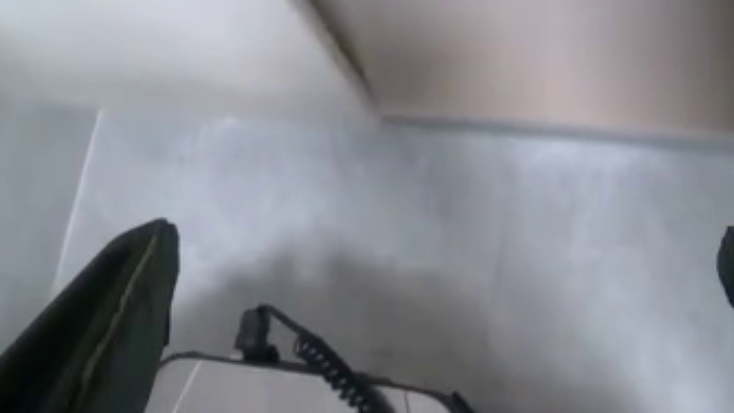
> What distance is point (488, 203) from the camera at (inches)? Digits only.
32.1
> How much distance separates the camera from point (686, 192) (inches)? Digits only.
29.9
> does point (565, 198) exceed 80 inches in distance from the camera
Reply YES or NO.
NO
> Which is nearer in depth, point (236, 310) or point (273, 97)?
point (273, 97)
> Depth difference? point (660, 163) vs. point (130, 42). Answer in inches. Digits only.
5.1
